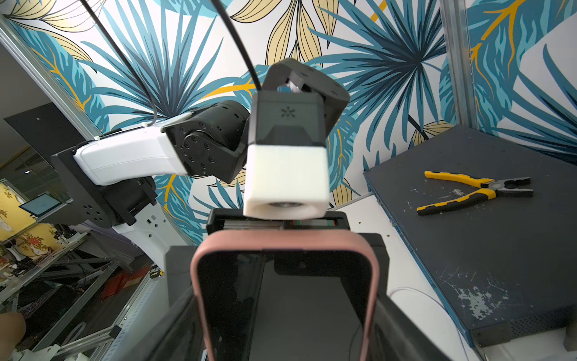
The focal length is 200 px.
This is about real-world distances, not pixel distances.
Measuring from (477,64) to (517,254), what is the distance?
437 millimetres

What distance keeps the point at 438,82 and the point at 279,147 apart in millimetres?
693

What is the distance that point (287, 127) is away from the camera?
2.86 inches

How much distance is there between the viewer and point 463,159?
473mm

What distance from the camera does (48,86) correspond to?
563mm

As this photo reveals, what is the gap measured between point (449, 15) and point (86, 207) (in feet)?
2.697

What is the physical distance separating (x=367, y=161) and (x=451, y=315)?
0.431m

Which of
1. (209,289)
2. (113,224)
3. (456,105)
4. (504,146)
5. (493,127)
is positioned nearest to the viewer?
(209,289)

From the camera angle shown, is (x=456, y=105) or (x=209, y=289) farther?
(x=456, y=105)

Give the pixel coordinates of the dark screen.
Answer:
(287, 281)

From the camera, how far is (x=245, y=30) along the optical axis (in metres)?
0.509

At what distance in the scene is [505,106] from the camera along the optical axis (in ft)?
1.541

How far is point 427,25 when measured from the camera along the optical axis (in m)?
0.504

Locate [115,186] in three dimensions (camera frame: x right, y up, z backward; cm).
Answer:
(-26.2, -1.4, -31.5)

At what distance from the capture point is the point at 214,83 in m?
0.563

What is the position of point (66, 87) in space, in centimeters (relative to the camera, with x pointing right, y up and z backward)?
(-62.7, 24.0, -58.2)

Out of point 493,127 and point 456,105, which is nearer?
point 493,127

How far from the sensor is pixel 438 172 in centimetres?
48.4
